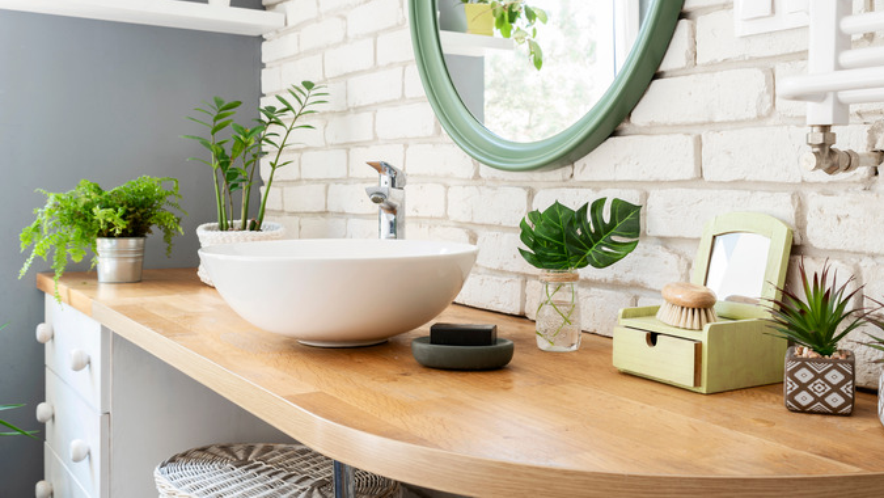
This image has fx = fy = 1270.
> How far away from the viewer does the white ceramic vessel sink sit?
163 centimetres
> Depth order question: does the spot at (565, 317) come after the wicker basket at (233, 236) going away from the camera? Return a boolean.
false
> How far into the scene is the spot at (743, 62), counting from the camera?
165 centimetres
